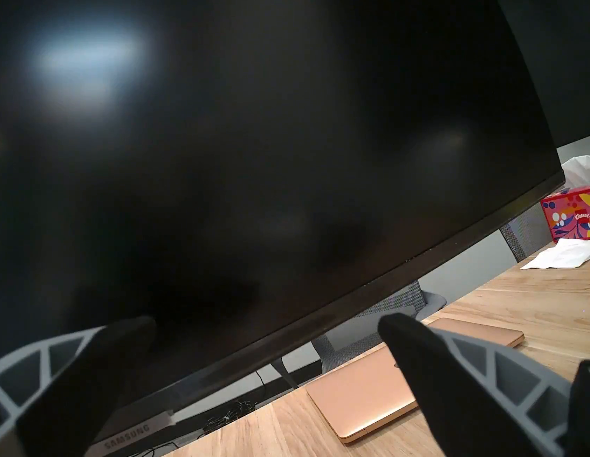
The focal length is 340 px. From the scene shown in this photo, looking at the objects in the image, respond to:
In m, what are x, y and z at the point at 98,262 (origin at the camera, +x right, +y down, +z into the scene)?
(-0.089, 0.015, 0.144)

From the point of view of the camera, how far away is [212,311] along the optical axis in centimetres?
16.5

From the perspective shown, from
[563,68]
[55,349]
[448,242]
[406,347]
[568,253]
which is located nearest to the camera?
[55,349]

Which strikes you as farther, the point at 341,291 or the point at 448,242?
the point at 448,242

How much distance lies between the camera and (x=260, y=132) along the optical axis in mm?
182

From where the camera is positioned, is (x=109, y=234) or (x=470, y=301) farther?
(x=470, y=301)

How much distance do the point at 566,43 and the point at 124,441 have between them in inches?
54.73

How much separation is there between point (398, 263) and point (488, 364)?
0.461 feet

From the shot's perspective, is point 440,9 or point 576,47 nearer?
point 440,9

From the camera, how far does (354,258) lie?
0.201 meters

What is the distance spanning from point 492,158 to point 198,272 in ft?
0.773

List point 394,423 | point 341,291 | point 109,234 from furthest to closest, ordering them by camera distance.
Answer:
point 394,423 → point 341,291 → point 109,234

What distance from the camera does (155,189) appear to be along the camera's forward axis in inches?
6.20

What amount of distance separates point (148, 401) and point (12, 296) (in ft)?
0.258

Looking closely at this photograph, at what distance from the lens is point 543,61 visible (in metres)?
1.035

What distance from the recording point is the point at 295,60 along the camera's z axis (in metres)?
0.195

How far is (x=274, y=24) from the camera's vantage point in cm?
19.2

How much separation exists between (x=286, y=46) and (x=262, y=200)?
0.093 metres

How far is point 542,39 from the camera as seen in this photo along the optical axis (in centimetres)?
100.3

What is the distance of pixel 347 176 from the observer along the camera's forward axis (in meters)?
0.203

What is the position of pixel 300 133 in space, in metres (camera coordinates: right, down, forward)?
(0.004, -0.054, 0.192)

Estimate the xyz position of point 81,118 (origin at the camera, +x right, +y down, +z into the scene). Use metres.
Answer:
(-0.099, -0.052, 0.145)
